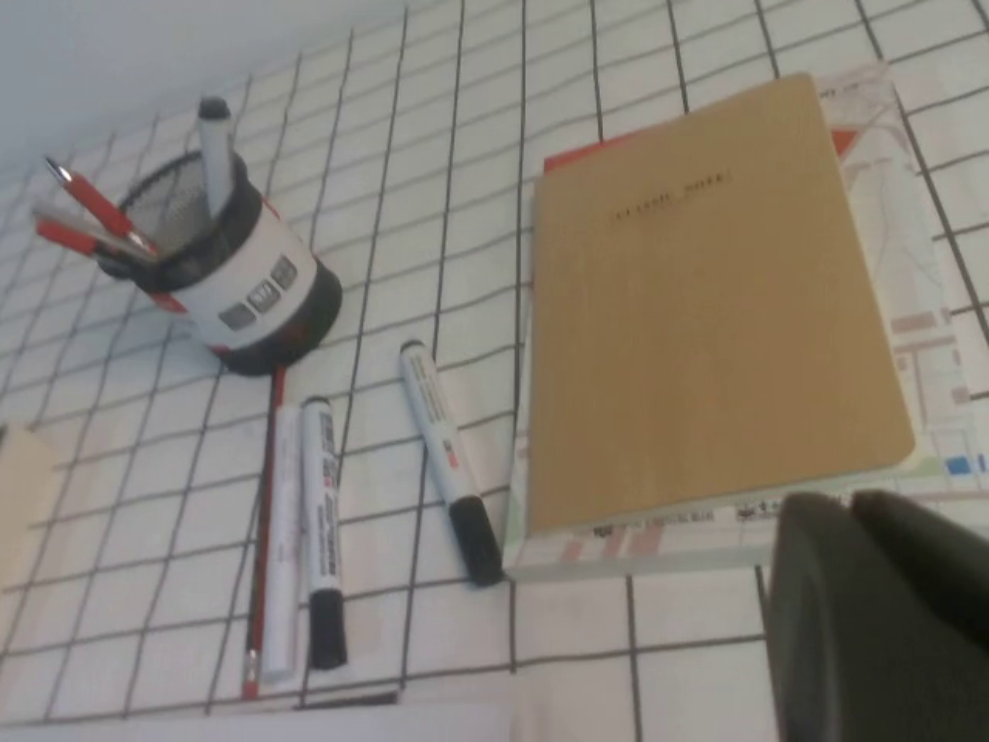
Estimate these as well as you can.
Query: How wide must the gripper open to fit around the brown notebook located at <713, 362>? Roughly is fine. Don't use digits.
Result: Fourteen centimetres.
